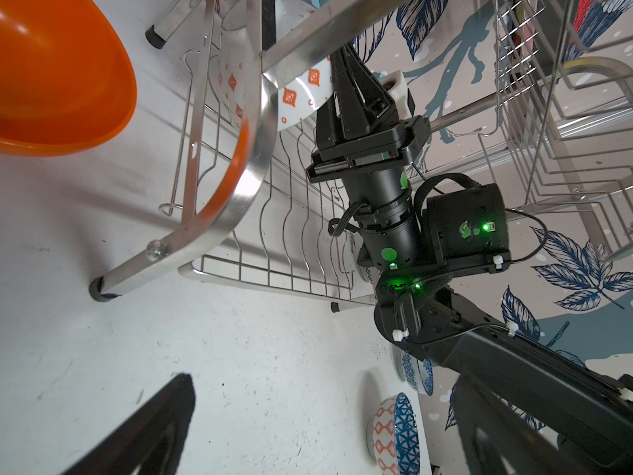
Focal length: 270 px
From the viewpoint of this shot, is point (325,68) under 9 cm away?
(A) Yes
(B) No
B
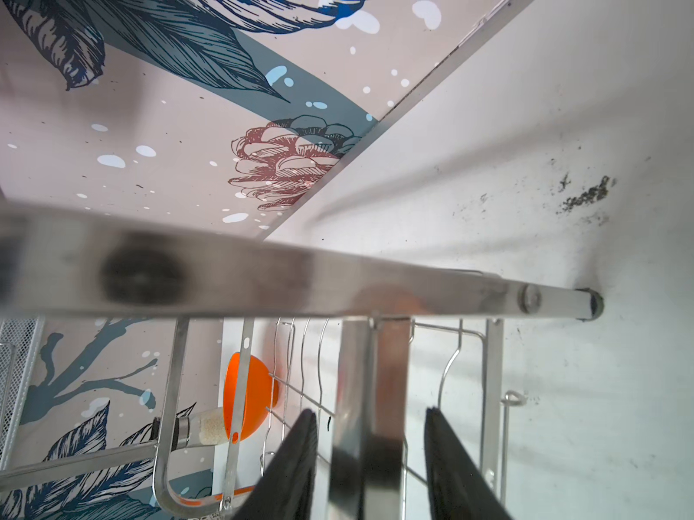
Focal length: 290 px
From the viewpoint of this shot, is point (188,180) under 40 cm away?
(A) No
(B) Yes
A
